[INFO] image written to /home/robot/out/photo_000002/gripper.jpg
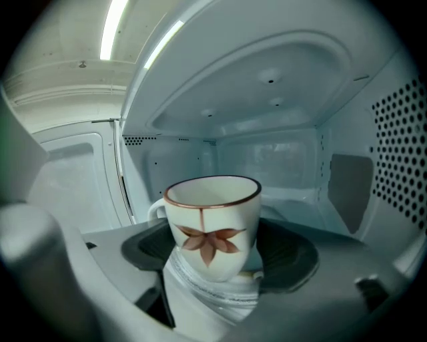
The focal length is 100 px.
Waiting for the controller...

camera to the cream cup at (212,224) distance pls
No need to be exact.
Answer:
2 in
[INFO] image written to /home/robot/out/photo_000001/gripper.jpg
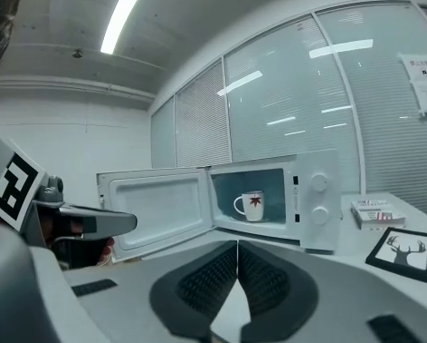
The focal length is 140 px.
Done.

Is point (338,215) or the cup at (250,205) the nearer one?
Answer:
Point (338,215)
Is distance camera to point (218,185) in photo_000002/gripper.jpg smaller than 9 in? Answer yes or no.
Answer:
Yes
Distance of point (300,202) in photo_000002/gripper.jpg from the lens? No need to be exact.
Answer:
7 in
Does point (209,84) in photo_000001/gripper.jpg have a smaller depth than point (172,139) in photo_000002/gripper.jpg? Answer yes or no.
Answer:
No
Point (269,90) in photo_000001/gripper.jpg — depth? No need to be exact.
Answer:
40 in
